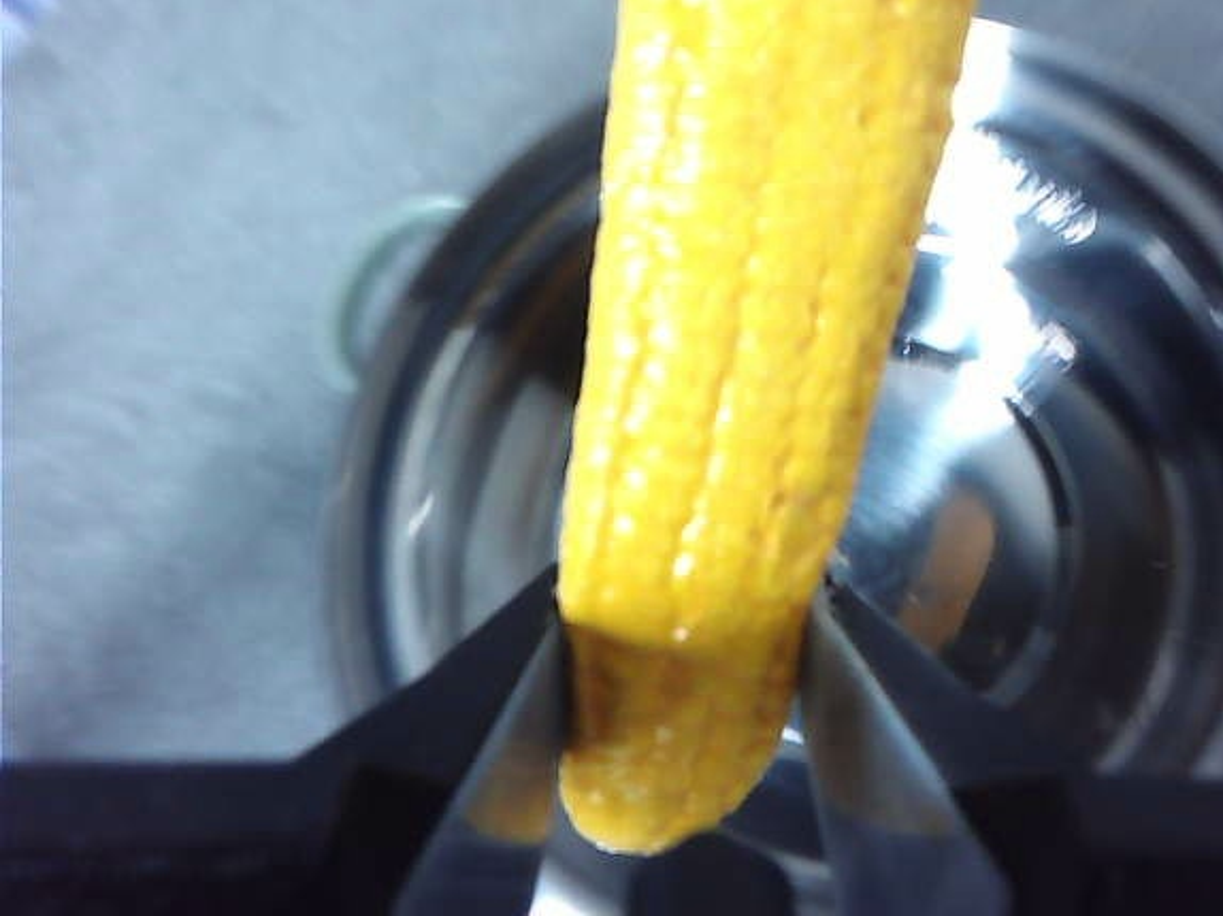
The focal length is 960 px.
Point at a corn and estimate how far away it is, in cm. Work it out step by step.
Pixel: (757, 320)
Edge pixels: (587, 351), (879, 382)
Span in the image = √((879 − 587)² + (382 − 351)²) = 294 px
Physical span ≈ 3.2 cm
Depth = focal length × physical span ÷ span in the image = 960 × 3.2 ÷ 294 = 10.4 cm
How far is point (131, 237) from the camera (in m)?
0.502
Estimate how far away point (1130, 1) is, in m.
0.363
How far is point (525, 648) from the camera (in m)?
0.101
